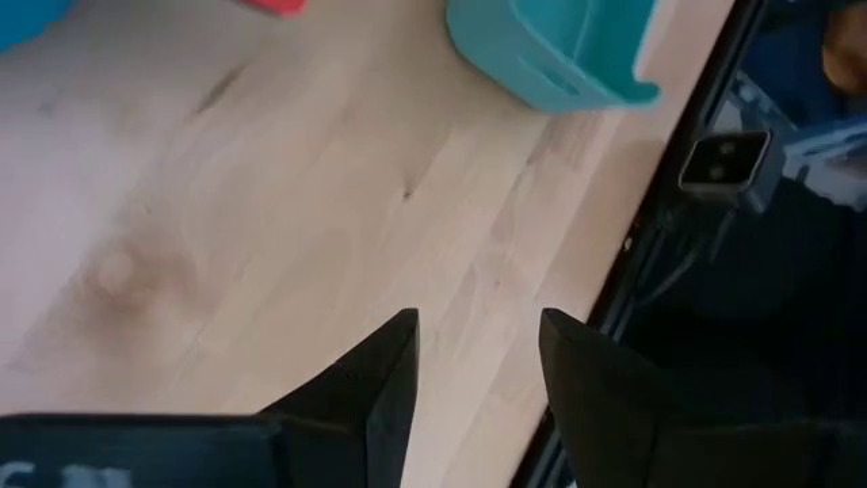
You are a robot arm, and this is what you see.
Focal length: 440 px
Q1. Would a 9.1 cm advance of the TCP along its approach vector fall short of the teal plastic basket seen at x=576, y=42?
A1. yes

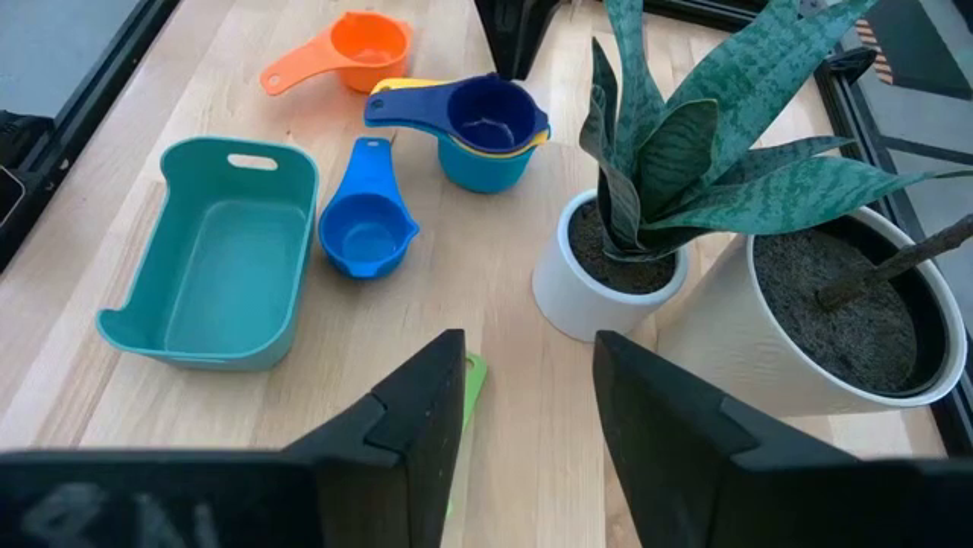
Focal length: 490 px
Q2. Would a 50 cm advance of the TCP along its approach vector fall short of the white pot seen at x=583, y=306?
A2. no

